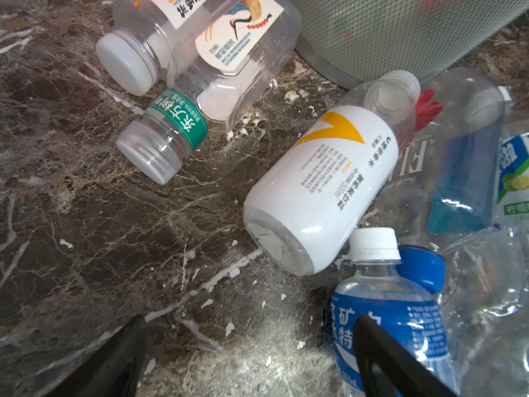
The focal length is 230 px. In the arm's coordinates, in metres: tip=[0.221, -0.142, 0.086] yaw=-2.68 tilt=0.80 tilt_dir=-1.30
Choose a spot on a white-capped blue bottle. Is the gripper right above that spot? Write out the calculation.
White-capped blue bottle: pixel (387, 306)
Where the gripper would land: (225, 305)
Error right in the image: about 0.085 m
Error up in the image: about 0.003 m
Image right, in the arm's axes = (cos(yaw), sin(yaw)) = (cos(-2.68), sin(-2.68)) = (-0.895, -0.445)
Image up, in the arm's axes = (-sin(yaw), cos(yaw)) = (0.445, -0.895)
Move = error right * image right + error up * image up = 0.085 * (-0.895, -0.445) + 0.003 * (0.445, -0.895) = (-0.075, -0.041) m
New position = tip + move = (0.221, -0.142) + (-0.075, -0.041) = (0.146, -0.183) m
Distance to move = sqrt((-0.075)^2 + (-0.041)^2) = 0.085 m
Lined up (within 0.02 m)? 0.085 >= 0.02, so no
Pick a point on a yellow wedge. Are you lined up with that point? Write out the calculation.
Yellow wedge: pixel (342, 128)
Where the gripper would land: (225, 305)
Error right in the image: about 0.065 m
Error up in the image: about 0.104 m
Image right, in the arm's axes = (cos(yaw), sin(yaw)) = (cos(-2.68), sin(-2.68)) = (-0.895, -0.445)
Image up, in the arm's axes = (-sin(yaw), cos(yaw)) = (0.445, -0.895)
Move = error right * image right + error up * image up = 0.065 * (-0.895, -0.445) + 0.104 * (0.445, -0.895) = (-0.012, -0.122) m
New position = tip + move = (0.221, -0.142) + (-0.012, -0.122) = (0.209, -0.264) m
Distance to move = sqrt((-0.012)^2 + (-0.122)^2) = 0.123 m
Lined up (within 0.02 m)? 0.123 >= 0.02, so no
